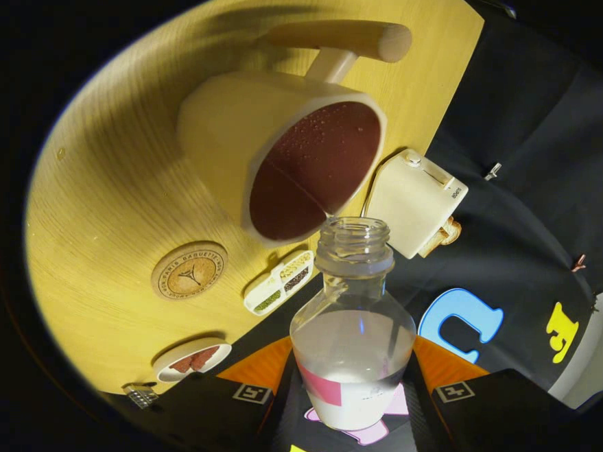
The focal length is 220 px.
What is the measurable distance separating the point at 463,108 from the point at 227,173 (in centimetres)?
111.5

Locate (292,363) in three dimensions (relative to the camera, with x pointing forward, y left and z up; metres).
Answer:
(0.097, 0.010, -0.081)

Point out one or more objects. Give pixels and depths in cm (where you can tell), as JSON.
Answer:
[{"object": "small dish", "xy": [192, 359], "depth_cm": 31.0}, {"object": "cup", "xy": [281, 155]}, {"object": "bottle", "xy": [353, 326], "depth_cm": 8.5}, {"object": "wooden table", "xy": [116, 189]}, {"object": "round cork coaster", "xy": [189, 270], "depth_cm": 20.5}, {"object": "cream boxy appliance", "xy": [415, 203], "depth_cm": 34.5}]

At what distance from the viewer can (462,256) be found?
626 mm

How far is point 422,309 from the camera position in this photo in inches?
21.79

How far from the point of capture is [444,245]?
65.4cm

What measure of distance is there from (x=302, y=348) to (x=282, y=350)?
27 millimetres

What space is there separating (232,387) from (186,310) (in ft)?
0.712

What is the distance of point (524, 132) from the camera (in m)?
0.502

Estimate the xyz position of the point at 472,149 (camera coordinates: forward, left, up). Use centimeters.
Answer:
(78.6, -77.7, 44.6)

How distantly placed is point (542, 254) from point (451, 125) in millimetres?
842

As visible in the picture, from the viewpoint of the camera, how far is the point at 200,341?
0.289m

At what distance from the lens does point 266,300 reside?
14.01 inches

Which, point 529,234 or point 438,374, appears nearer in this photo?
point 438,374

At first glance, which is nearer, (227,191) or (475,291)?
(227,191)

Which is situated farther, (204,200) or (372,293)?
(204,200)

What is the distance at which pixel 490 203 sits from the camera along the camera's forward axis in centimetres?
72.1

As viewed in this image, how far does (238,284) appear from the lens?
1.005 feet
